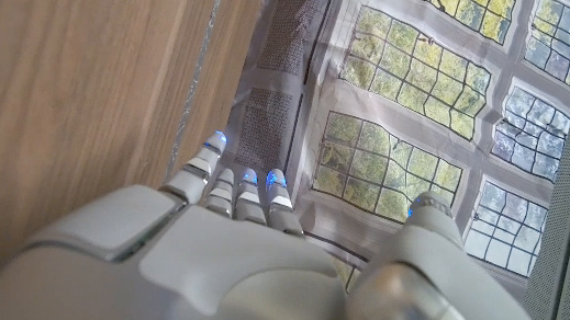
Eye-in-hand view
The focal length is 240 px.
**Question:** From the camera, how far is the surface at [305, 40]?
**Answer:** About 522 mm.

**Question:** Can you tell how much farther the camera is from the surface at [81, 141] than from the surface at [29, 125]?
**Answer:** About 33 mm.

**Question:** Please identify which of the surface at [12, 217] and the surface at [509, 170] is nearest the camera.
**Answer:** The surface at [12, 217].

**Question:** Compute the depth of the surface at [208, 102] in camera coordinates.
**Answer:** About 368 mm.

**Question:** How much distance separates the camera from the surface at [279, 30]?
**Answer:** About 543 mm.

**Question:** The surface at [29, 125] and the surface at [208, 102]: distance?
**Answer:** About 267 mm.

